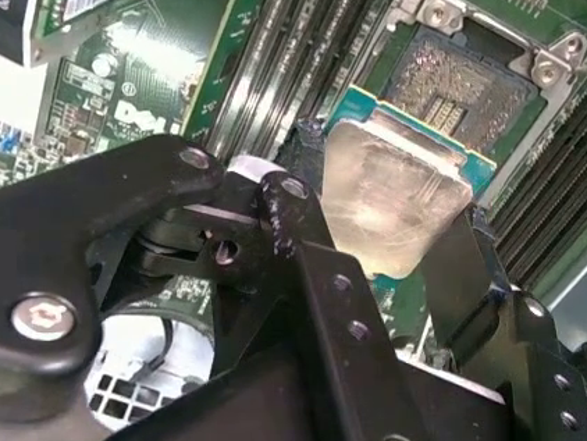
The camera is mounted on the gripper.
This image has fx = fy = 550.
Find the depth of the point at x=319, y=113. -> Around 0.209 metres
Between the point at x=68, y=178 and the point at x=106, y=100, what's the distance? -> Around 0.141 metres
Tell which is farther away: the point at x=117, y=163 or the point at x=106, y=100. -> The point at x=106, y=100
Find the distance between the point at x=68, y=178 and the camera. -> Around 0.086 metres
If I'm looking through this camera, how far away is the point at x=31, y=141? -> Around 0.227 metres
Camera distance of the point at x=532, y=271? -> Around 0.238 metres
